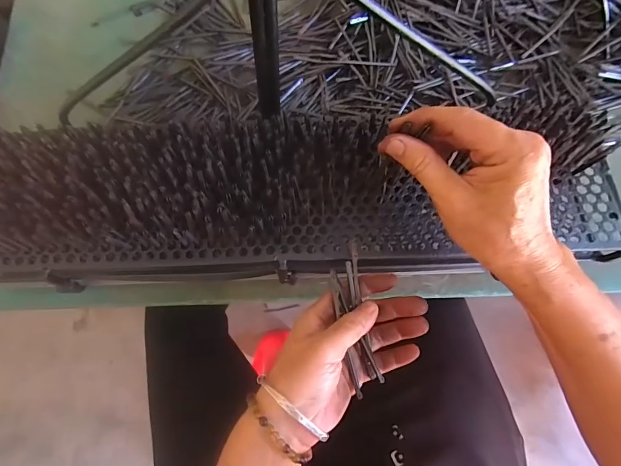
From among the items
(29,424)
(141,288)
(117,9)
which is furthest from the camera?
(29,424)

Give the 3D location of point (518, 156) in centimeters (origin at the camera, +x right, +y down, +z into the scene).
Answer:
(11.5, -4.3, 20.7)

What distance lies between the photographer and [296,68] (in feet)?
1.47

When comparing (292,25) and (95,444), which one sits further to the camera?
(95,444)

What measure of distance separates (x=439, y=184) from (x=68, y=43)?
0.53m

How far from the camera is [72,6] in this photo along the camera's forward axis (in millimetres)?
466

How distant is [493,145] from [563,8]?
431 millimetres

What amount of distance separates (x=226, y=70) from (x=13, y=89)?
289mm

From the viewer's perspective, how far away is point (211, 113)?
42.0cm

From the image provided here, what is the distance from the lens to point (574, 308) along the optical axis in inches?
8.94

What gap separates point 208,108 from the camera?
42.3 centimetres

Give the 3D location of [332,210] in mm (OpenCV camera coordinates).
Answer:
(18, -21, 318)

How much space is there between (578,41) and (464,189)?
415 mm

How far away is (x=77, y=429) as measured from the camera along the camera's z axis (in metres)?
0.80

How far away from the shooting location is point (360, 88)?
0.43 metres

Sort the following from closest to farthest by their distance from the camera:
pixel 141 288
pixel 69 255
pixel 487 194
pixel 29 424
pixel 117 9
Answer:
pixel 487 194
pixel 69 255
pixel 141 288
pixel 117 9
pixel 29 424

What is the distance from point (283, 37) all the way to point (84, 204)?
0.34 meters

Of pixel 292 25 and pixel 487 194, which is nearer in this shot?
pixel 487 194

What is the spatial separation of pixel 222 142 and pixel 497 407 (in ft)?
1.35

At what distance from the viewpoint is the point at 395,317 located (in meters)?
0.29

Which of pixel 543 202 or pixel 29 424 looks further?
pixel 29 424

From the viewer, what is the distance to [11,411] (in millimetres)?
790

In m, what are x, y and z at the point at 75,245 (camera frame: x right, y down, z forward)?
(-0.209, 0.011, 0.288)
